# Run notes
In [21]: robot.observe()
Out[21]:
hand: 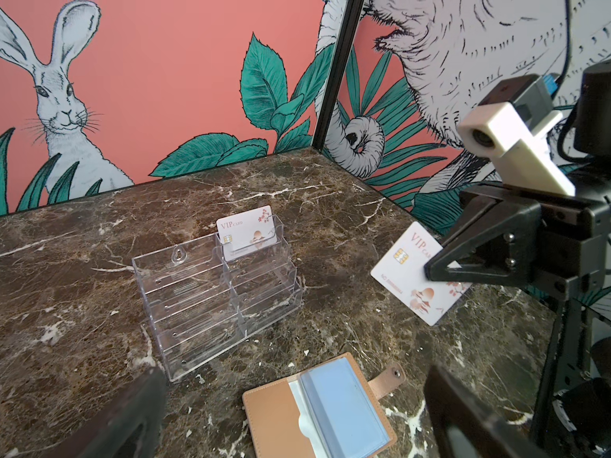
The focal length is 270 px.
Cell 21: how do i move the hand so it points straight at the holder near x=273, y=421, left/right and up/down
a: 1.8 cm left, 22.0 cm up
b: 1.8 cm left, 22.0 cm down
b
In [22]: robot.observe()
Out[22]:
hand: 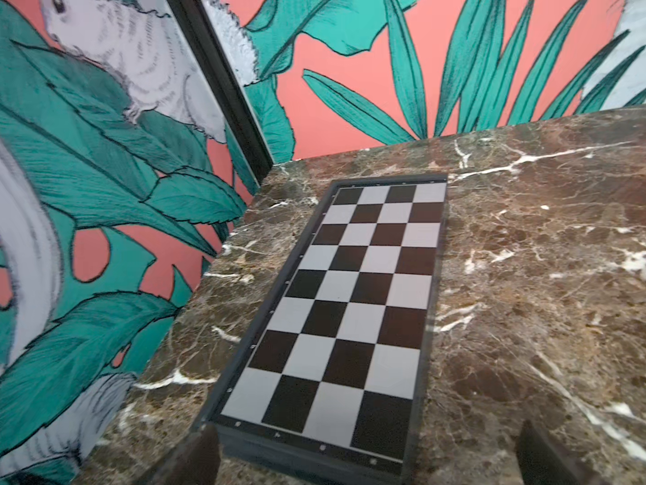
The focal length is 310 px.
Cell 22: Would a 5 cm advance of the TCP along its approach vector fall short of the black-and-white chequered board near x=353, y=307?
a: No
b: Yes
b
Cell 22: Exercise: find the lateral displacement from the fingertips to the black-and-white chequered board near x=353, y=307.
0.6 cm left
